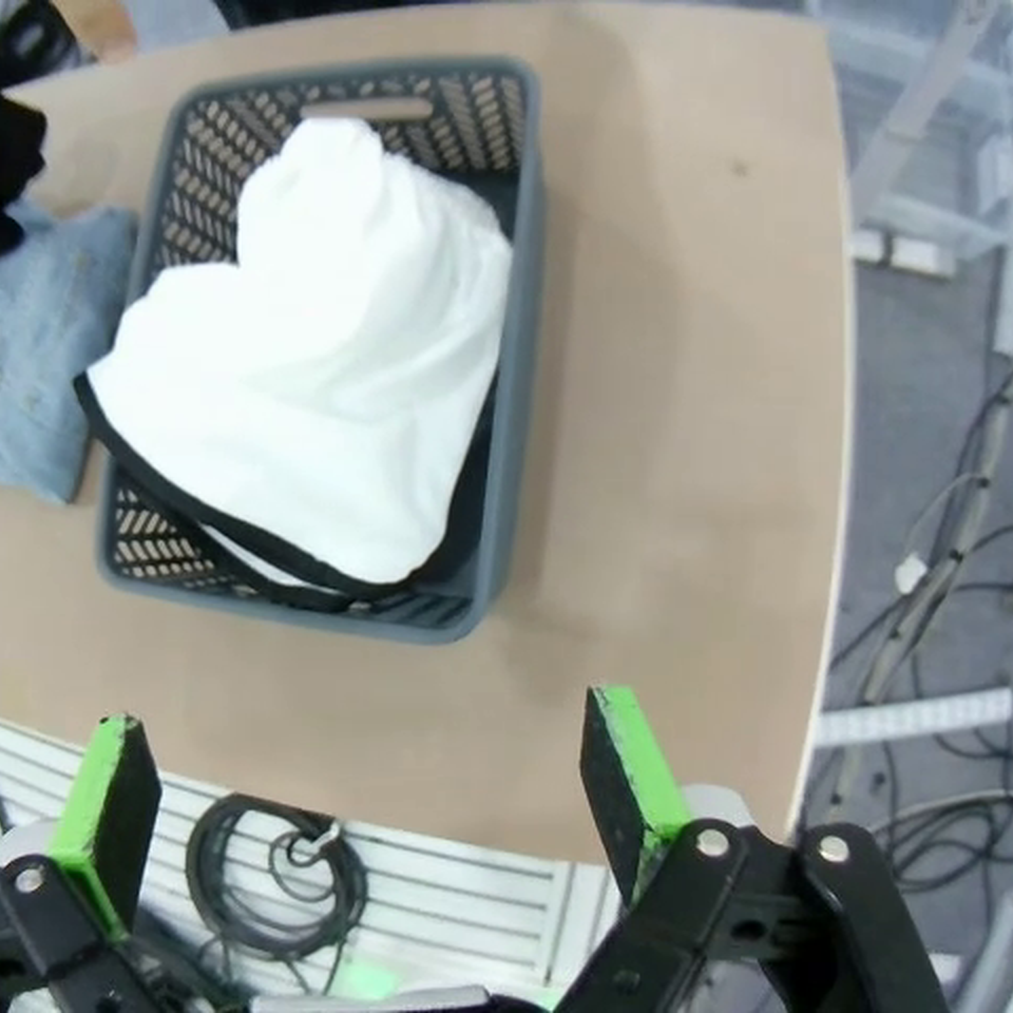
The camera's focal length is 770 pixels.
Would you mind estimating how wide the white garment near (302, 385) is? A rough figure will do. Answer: That'd be about 16 centimetres.
